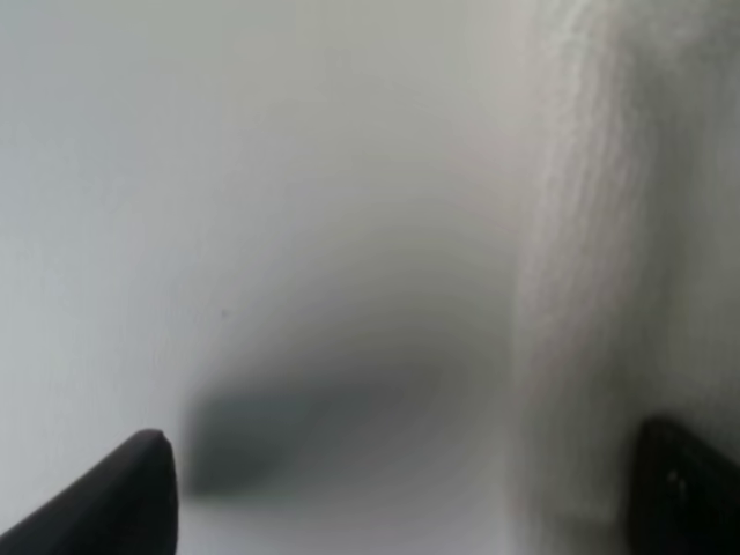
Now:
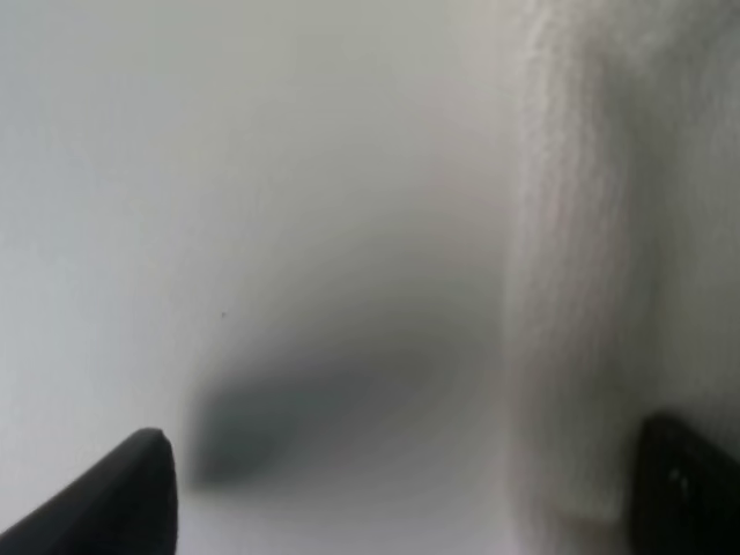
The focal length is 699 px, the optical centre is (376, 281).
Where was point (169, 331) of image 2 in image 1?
[158, 327]
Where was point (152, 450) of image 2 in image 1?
on the gripper
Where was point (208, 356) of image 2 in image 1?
[197, 355]
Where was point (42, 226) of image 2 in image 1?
[36, 216]
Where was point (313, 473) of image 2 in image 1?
[295, 476]
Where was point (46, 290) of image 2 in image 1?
[36, 281]
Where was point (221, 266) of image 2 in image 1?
[215, 265]
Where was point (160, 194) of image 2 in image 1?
[157, 191]
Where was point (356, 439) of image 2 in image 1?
[340, 444]
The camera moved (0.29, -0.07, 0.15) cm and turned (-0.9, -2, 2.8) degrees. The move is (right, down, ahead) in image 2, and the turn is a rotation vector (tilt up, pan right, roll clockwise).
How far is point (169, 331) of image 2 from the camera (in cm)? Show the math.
Same point in image 1: (158, 327)
Lens distortion: small
Corrected for the turn = (158, 327) rotated by (0.9, 2, -2.8) degrees = (187, 325)
Shift in x = 187 − 169 = 18 px
Pixels from centre = 187 − 376 = -189 px
Depth = (focal length × move right − pixels from centre × move ahead) ÷ shift = (699 × 0.29 − (-189) × 0.15) ÷ 18 = (202.71 − (-28.35)) ÷ 18 = 231.06 ÷ 18 = 12.8 cm
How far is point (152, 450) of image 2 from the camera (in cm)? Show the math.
Same point in image 1: it moves with the camera, so can't triangulate
Depth ≈ 11.1 cm
